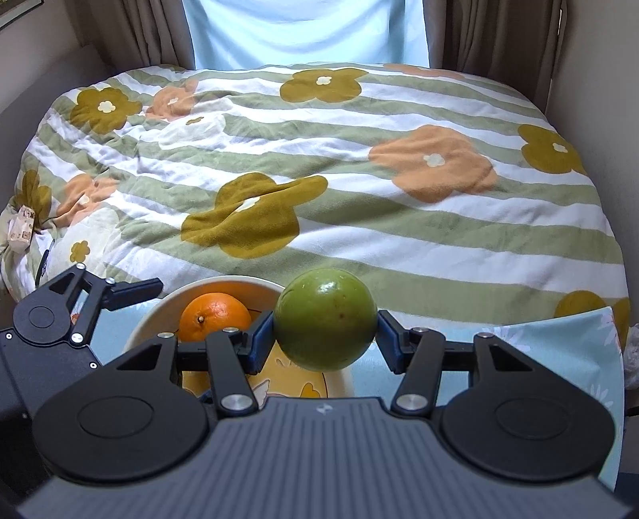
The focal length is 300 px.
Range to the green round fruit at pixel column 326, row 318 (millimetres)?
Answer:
113 mm.
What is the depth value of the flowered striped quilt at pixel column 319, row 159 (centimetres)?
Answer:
65.0 cm.
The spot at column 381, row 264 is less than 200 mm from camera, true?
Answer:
No.
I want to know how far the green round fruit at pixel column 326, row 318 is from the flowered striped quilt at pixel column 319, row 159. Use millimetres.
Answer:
581 mm.
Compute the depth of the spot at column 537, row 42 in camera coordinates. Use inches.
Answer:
28.4 in.
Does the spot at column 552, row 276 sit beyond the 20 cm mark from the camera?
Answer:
Yes.
